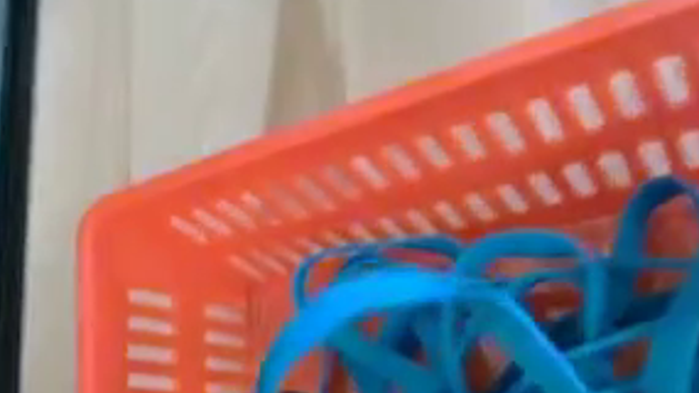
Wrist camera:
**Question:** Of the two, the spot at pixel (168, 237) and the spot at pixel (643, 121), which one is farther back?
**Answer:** The spot at pixel (168, 237)

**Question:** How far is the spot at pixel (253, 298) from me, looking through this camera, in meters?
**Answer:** Roughly 0.216 m

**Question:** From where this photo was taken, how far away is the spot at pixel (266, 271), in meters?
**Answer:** Roughly 0.212 m

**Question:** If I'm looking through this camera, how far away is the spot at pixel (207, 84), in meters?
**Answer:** Roughly 0.258 m

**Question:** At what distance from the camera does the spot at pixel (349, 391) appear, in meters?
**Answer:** Roughly 0.196 m

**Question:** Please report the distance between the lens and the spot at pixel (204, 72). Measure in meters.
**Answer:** Roughly 0.260 m

